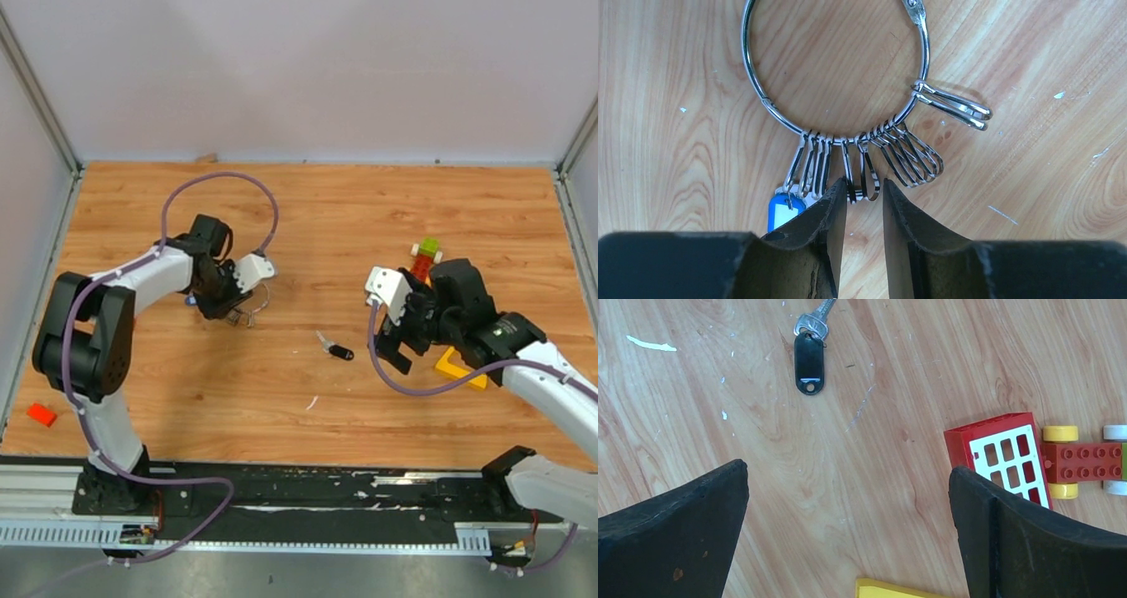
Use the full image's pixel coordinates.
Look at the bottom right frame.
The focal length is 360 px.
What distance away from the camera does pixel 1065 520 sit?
8.7cm

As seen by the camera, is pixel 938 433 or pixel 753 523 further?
pixel 938 433

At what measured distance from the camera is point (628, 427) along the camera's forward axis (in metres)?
0.250

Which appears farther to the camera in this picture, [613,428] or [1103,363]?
[1103,363]

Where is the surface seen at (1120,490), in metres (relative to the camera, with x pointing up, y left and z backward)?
(-0.037, -0.226, -0.311)

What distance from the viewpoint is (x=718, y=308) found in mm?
256

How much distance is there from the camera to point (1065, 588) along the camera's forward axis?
6.5 centimetres

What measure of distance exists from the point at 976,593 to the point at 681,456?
0.224m

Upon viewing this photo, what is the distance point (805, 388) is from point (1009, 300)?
0.641 feet

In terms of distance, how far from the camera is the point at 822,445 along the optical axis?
27.8 cm

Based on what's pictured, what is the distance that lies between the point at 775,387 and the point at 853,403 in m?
0.061

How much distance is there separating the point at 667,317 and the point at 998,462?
0.882 feet

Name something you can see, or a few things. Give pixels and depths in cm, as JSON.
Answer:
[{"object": "key", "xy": [810, 356], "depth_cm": 26.6}, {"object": "red-green toy car", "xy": [1105, 463], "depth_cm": 29.7}]

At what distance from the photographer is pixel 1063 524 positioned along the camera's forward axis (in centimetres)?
8.3

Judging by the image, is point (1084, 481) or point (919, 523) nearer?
point (919, 523)

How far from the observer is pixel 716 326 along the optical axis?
10.11 inches

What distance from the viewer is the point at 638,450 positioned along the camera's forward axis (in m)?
0.252

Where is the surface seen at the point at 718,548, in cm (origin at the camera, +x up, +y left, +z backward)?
(-3.3, 4.8, -12.0)
